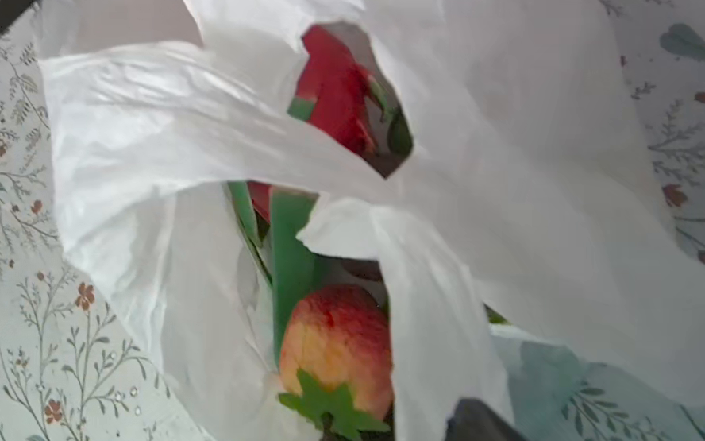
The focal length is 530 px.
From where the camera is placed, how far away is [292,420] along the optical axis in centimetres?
27.9

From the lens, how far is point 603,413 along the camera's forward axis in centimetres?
32.4

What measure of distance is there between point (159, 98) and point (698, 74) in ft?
1.051

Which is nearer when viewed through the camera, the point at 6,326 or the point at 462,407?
the point at 462,407

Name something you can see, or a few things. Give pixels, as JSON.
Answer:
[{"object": "bag", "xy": [471, 57]}]

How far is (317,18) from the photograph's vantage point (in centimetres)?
17.0

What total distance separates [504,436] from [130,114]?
0.121m

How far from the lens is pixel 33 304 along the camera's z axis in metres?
0.403

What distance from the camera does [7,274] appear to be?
16.39 inches

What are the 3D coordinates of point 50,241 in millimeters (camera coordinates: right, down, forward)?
(-258, 21, 417)

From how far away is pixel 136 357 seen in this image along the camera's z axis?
1.231 feet

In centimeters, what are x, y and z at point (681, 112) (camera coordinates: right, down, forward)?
(17.2, -6.0, 35.4)

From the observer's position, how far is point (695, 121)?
351 millimetres

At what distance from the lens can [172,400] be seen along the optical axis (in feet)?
1.189

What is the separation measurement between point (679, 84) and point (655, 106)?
1.7cm
